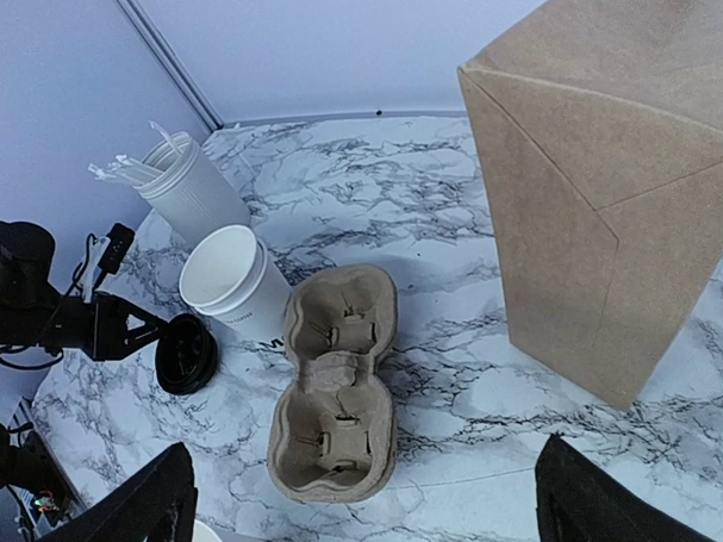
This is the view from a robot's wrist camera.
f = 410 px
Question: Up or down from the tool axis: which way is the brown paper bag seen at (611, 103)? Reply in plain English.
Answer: To aim directly at the brown paper bag seen at (611, 103), the end effector must shift, in its own frame, up.

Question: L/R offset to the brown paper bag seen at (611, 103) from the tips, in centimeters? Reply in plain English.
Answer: The side-to-side move that centers the gripper on the brown paper bag seen at (611, 103) is 8.1 centimeters right.

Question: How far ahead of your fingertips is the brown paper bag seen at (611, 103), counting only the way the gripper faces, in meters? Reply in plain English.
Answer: In the gripper's forward direction, the gap from the tips to the brown paper bag seen at (611, 103) measures 0.061 meters.

